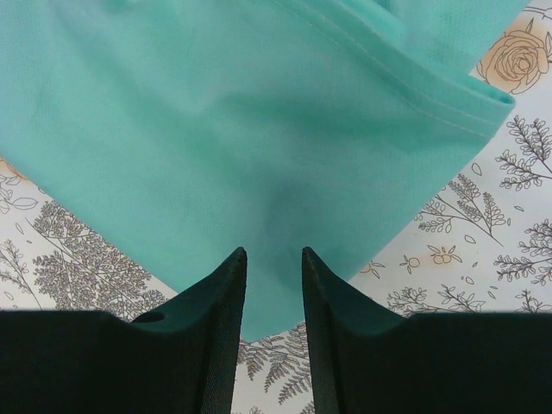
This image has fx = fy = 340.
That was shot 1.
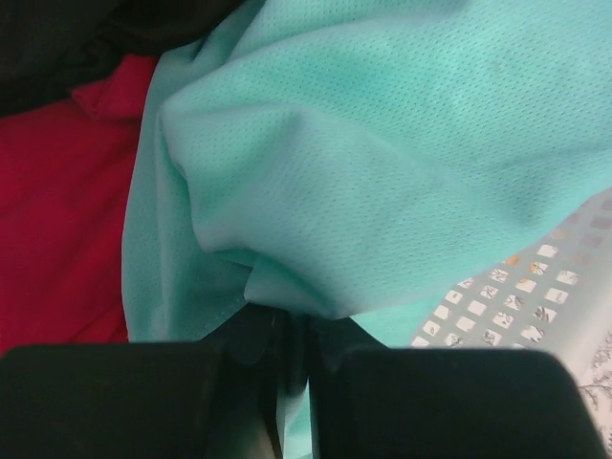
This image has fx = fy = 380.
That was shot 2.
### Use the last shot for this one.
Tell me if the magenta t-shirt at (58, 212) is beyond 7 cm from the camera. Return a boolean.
True

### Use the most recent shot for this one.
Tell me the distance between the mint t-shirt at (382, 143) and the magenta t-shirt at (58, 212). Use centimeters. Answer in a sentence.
Between the mint t-shirt at (382, 143) and the magenta t-shirt at (58, 212), the distance is 10.5 cm.

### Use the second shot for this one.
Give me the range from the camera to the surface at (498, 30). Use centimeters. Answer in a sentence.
The surface at (498, 30) sits 9.4 cm from the camera.

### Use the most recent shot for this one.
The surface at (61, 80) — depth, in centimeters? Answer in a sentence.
Measured from the camera, the surface at (61, 80) is 11.7 cm away.

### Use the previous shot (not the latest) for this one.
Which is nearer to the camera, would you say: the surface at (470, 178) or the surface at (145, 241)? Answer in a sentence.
Comparing the surface at (470, 178) with the surface at (145, 241), the nearer to the camera is the surface at (470, 178).

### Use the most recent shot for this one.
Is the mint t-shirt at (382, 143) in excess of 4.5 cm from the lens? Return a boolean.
True

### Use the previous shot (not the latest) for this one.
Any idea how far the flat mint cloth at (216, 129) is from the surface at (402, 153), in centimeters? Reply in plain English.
Straight-line distance, the flat mint cloth at (216, 129) to the surface at (402, 153): 9.4 cm.

